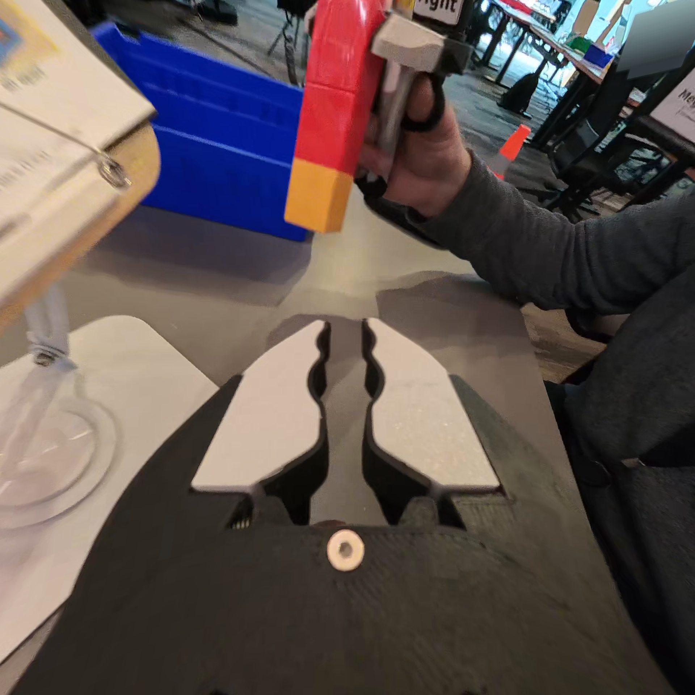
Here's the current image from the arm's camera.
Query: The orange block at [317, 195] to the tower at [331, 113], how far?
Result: approx 4.3 cm
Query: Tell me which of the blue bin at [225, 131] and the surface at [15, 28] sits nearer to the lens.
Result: The surface at [15, 28], I think.
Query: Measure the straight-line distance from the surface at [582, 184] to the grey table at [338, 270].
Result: 268.0 cm or so.
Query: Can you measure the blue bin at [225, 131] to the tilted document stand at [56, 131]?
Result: Straight line: 41.4 cm.
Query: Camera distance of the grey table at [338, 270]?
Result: About 39.4 cm from the camera.
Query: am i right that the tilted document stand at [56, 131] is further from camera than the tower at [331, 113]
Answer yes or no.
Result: no
